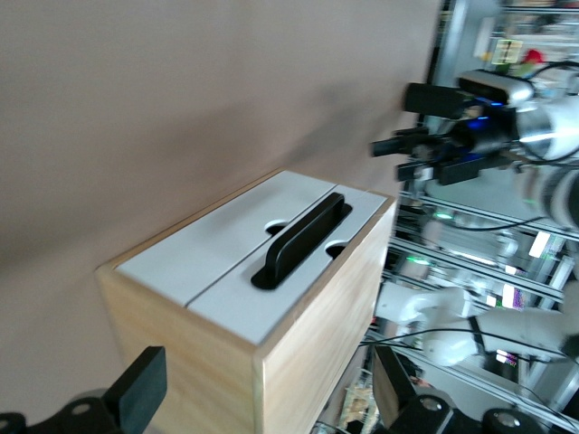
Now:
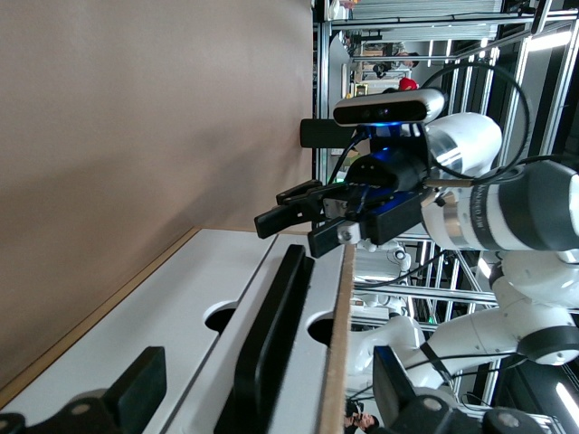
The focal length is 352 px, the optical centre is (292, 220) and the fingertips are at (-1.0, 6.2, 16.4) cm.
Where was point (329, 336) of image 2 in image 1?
[337, 255]
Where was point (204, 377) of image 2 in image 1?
[254, 255]
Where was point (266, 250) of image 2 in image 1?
[322, 194]
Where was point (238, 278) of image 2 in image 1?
[295, 209]
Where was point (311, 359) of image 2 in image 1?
[319, 263]
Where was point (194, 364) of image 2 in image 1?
[251, 248]
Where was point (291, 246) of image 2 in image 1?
[333, 193]
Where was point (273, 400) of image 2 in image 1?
[286, 274]
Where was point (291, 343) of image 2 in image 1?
[311, 252]
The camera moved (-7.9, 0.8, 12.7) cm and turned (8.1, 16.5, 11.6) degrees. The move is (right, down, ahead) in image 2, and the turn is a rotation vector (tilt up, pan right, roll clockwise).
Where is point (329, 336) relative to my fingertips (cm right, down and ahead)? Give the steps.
Same point in image 1: (337, 255)
Lens distortion: small
Without the rotation = (337, 255) rotated by (-8.1, -16.5, -11.6) degrees = (247, 307)
Parallax in x = 247 − 329 = -82 px
Pixels from centre = 247 − 292 = -45 px
Depth = (focal length × move right − pixels from centre × move ahead) ÷ parallax = (352 × (-7.9) − (-45) × 12.7) ÷ (-82) = (-2780.8 − (-571.5)) ÷ (-82) = -2209.3 ÷ (-82) = 26.9 cm
Right of the camera = (x − centre x) × depth ÷ focal length = (329 − 292) × 26.9 ÷ 352 = 2.8 cm
Down from the camera = (y − centre y) × depth ÷ focal length = (336 − 220) × 26.9 ÷ 352 = 8.9 cm
Offset = (right, down, depth) − fingertips = (2.8, 8.9, 26.9) − (-1.0, 6.2, 16.4) = (3.8, 2.7, 10.5) cm
Between the fingers? no
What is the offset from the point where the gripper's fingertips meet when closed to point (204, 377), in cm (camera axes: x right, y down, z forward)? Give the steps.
Same point in image 1: (254, 255)
Lens distortion: small
Without the rotation = (254, 255) rotated by (-8.1, -16.5, -11.6) degrees = (157, 330)
Parallax in x = 157 − 204 = -47 px
Pixels from centre = 157 − 292 = -135 px
Depth = (focal length × move right − pixels from centre × move ahead) ÷ parallax = (352 × (-7.9) − (-135) × 12.7) ÷ (-47) = (-2780.8 − (-1714.5)) ÷ (-47) = -1066.3 ÷ (-47) = 22.7 cm
Right of the camera = (x − centre x) × depth ÷ focal length = (204 − 292) × 22.7 ÷ 352 = -5.7 cm
Down from the camera = (y − centre y) × depth ÷ focal length = (377 − 220) × 22.7 ÷ 352 = 10.1 cm
Offset = (right, down, depth) − fingertips = (-5.7, 10.1, 22.7) − (-1.0, 6.2, 16.4) = (-4.7, 3.9, 6.3) cm
Between the fingers? no
